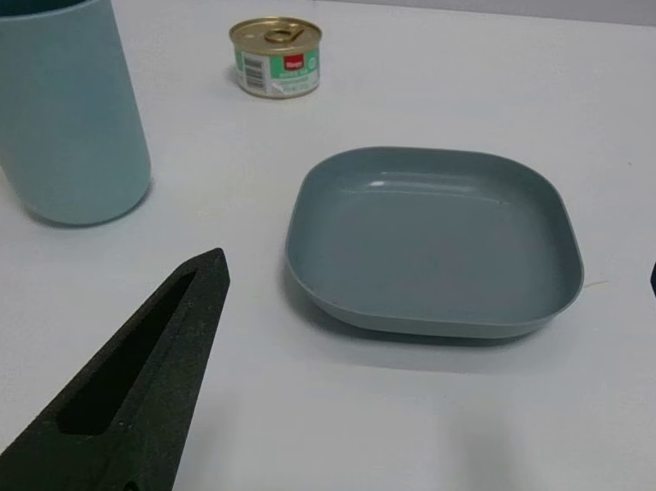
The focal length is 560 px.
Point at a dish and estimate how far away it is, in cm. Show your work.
Location: (437, 245)
Opposite edges: (288, 232), (580, 253)
Size in pixels = √((580 − 288)² + (253 − 232)²) = 293 px
True size ≈ 13.9 cm
Depth = focal length × true size / size in pixels = 560 × 13.9 / 293 = 26.6 cm
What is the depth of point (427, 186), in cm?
32.8
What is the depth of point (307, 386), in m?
0.23
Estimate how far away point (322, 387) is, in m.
0.23
